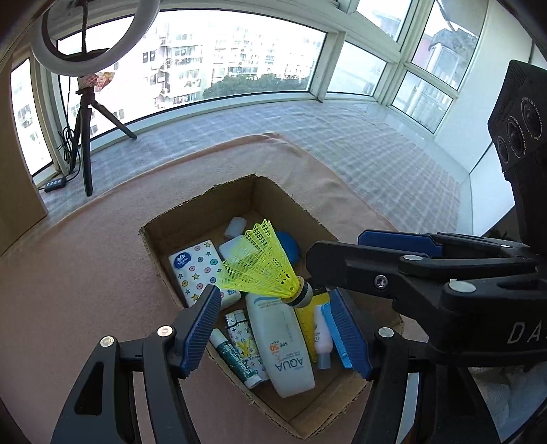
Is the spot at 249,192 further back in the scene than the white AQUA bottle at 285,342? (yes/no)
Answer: yes
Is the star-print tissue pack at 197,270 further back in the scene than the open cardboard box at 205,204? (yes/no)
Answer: no
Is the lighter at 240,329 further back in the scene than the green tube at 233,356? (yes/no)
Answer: yes
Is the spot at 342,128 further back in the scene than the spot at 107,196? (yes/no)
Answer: yes
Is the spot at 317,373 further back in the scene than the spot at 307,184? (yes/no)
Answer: no
